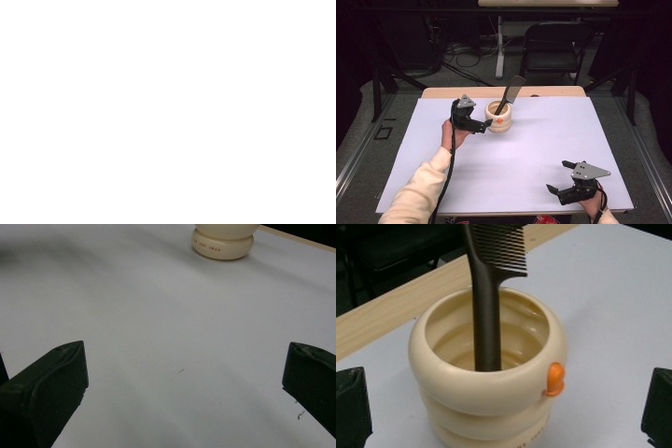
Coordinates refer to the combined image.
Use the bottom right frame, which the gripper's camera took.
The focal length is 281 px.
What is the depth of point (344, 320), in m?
0.363
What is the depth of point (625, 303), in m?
0.343
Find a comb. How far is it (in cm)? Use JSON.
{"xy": [491, 287], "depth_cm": 18.5}
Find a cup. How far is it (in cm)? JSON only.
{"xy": [491, 376], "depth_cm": 15.2}
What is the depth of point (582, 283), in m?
0.370
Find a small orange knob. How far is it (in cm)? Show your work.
Position in the image: (555, 379)
Edge pixels: (552, 396), (558, 363)
Apparent size = sqrt((558 - 552)^2 + (396 - 363)^2) = 34 px
Real size ≈ 2.0 cm
Depth = focal length * real size / apparent size = 281 * 2.0 / 34 = 16.5 cm
